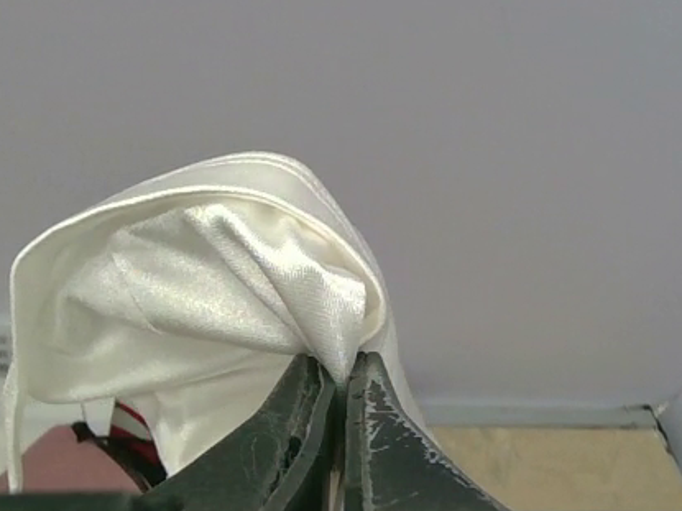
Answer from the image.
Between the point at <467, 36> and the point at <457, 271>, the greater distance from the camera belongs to the point at <457, 271>.
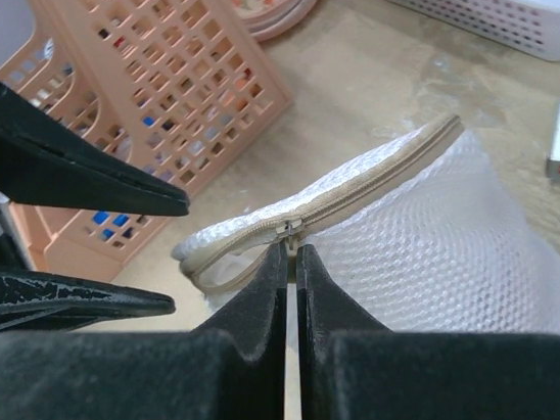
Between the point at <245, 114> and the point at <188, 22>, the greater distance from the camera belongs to the point at <245, 114>.
